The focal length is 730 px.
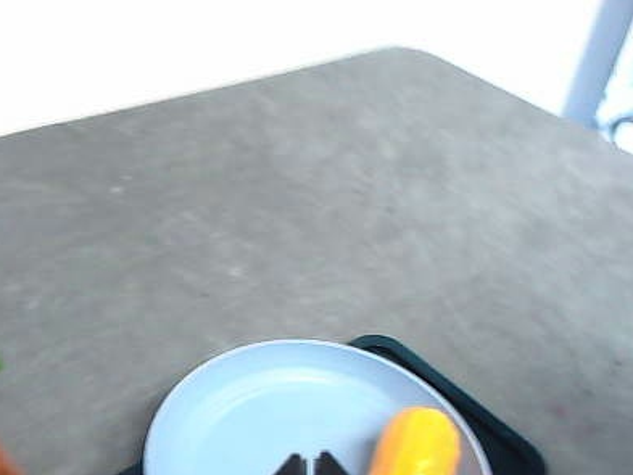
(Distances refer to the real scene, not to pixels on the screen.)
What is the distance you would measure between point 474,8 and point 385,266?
0.721 metres

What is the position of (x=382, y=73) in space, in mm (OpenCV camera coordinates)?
(89, -220, 1009)

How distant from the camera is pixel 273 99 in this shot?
0.882m

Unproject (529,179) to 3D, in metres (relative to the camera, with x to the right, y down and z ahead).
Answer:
(0.236, -0.064, 0.824)

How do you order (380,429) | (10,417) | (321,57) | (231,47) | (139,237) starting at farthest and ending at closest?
(321,57), (231,47), (139,237), (380,429), (10,417)

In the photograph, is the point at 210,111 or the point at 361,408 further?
the point at 210,111

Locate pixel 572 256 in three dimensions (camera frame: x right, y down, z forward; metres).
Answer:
(0.246, 0.019, 0.706)

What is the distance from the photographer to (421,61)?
1.071 meters

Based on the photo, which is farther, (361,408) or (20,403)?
(361,408)

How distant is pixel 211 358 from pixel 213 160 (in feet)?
0.928

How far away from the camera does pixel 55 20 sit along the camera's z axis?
2.300 ft

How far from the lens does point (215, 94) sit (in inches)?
34.17

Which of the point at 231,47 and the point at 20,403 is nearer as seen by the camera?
the point at 20,403

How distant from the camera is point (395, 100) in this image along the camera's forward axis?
3.080ft

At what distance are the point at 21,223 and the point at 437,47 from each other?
780mm

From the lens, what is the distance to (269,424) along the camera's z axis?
46.3 cm

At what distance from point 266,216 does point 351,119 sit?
0.806 feet

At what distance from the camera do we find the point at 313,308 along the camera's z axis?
57.7 cm

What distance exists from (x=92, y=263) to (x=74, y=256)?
0.051 feet

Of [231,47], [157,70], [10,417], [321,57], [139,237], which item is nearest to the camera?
[10,417]

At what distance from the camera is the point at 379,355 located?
538 mm

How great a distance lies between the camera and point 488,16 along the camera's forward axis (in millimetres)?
1265

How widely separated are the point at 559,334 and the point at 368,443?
0.736ft
